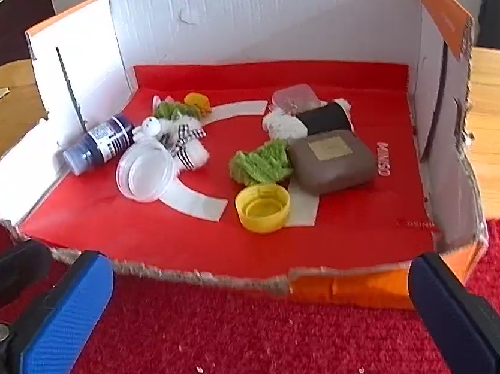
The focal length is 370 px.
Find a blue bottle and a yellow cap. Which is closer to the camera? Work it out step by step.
Blue bottle: at (99, 144), depth: about 25.6 cm
Yellow cap: at (262, 207), depth: about 21.4 cm
Compare the depths: 21.4 < 25.6
Answer: yellow cap
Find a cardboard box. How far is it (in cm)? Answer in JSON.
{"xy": [357, 289], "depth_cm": 12.6}
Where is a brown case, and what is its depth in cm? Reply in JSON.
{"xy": [331, 164], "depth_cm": 21.2}
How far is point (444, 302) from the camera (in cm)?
8.1
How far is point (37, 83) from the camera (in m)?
0.236
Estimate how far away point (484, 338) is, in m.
0.062
